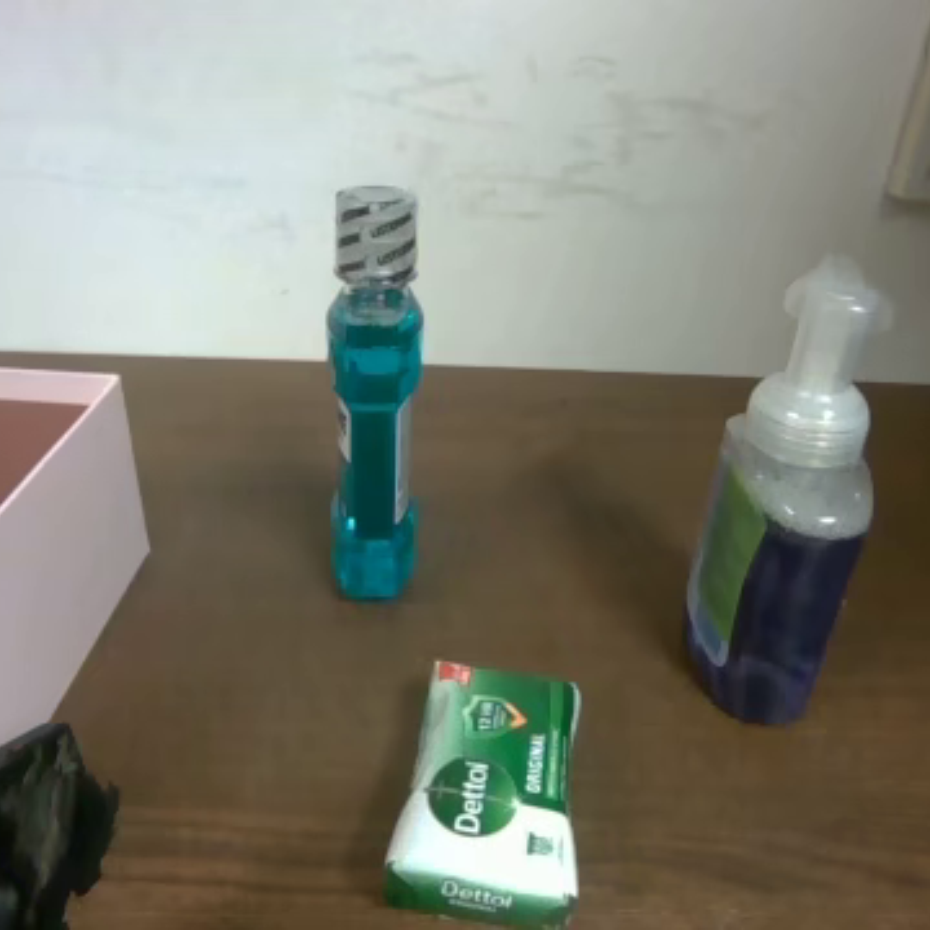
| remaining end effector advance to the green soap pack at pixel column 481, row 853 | 4.0 in |
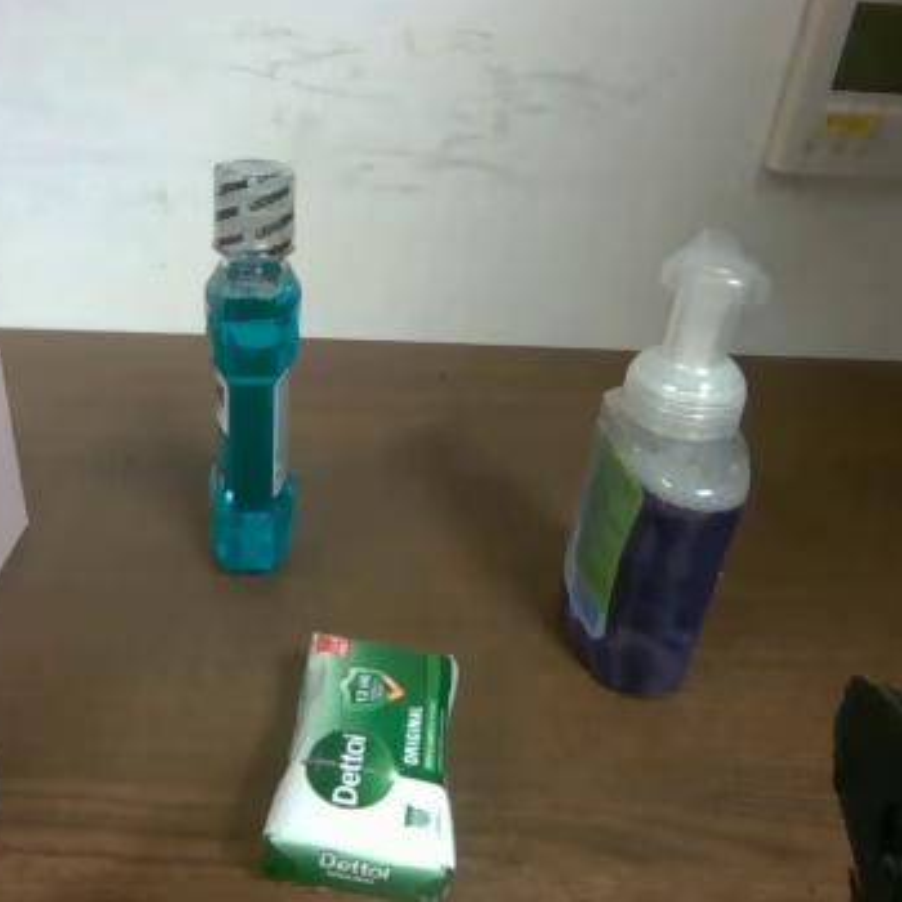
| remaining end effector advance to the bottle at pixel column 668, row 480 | 7.5 in |
